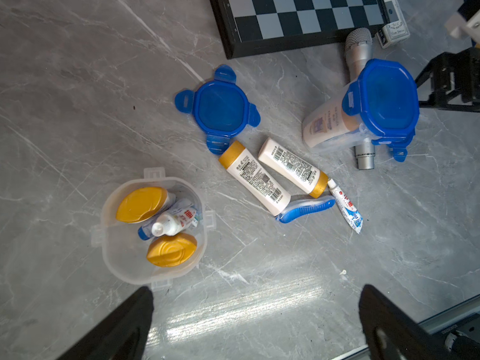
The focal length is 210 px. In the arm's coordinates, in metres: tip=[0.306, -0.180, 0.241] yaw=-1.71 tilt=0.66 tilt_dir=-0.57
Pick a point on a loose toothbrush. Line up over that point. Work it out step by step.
Loose toothbrush: at (306, 209)
Where the gripper would land: (210, 233)
Error right in the picture ≈ 0.149 m
Error up in the picture ≈ 0.031 m
Picture right, in the arm's axes = (cos(yaw), sin(yaw)) = (cos(-1.71), sin(-1.71)) = (-0.139, -0.990)
Picture up, in the arm's axes = (-sin(yaw), cos(yaw)) = (0.990, -0.139)
Move = error right × picture right + error up × picture up = 0.149 × (-0.139, -0.990) + 0.031 × (0.990, -0.139) = (0.010, -0.152) m
Target = tip + move = (0.306, -0.180) + (0.010, -0.152) = (0.316, -0.332) m
Distance to move = √(0.010² + (-0.152)²) = 0.152 m
Lined up before moving (within 0.02 m)? 0.152 ≥ 0.02, so no
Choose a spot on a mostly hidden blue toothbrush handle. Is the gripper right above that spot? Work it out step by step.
Mostly hidden blue toothbrush handle: at (143, 233)
Where the gripper would land: (210, 233)
Error right in the picture ≈ -0.069 m
Error up in the picture ≈ 0.017 m
Picture right, in the arm's axes = (cos(yaw), sin(yaw)) = (cos(-1.71), sin(-1.71)) = (-0.139, -0.990)
Picture up, in the arm's axes = (-sin(yaw), cos(yaw)) = (0.990, -0.139)
Move = error right × picture right + error up × picture up = -0.069 × (-0.139, -0.990) + 0.017 × (0.990, -0.139) = (0.026, 0.066) m
Target = tip + move = (0.306, -0.180) + (0.026, 0.066) = (0.332, -0.114) m
Distance to move = √(0.026² + 0.066²) = 0.071 m
Lined up (within 0.02 m)? 0.071 ≥ 0.02, so no
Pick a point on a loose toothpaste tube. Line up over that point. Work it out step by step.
Loose toothpaste tube: at (347, 207)
Where the gripper would land: (210, 233)
Error right in the picture ≈ 0.229 m
Error up in the picture ≈ 0.033 m
Picture right, in the arm's axes = (cos(yaw), sin(yaw)) = (cos(-1.71), sin(-1.71)) = (-0.139, -0.990)
Picture up, in the arm's axes = (-sin(yaw), cos(yaw)) = (0.990, -0.139)
Move = error right × picture right + error up × picture up = 0.229 × (-0.139, -0.990) + 0.033 × (0.990, -0.139) = (0.001, -0.231) m
Target = tip + move = (0.306, -0.180) + (0.001, -0.231) = (0.307, -0.411) m
Distance to move = √(0.001² + (-0.231)²) = 0.231 m
Lined up before moving (within 0.02 m)? 0.231 ≥ 0.02, so no
